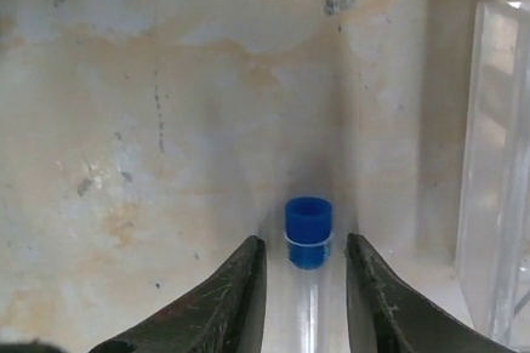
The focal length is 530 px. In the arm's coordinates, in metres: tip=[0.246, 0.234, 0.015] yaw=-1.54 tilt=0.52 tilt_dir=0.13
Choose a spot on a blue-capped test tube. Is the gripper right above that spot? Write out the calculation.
Blue-capped test tube: at (307, 211)
Where the gripper would land: (306, 245)
Error right in the image ≈ 0.000 m
Error up in the image ≈ 0.012 m
Image right, in the arm's axes = (cos(yaw), sin(yaw)) = (cos(-1.54), sin(-1.54)) = (0.031, -1.000)
Image up, in the arm's axes = (-sin(yaw), cos(yaw)) = (1.000, 0.031)
Move = error right × image right + error up × image up = 0.000 × (0.031, -1.000) + 0.012 × (1.000, 0.031) = (0.012, 0.000) m
Target = tip + move = (0.246, 0.234) + (0.012, 0.000) = (0.258, 0.234) m
Distance to move = √(0.012² + 0.000²) = 0.012 m
Lined up (within 0.02 m)? 0.012 < 0.02, so yes
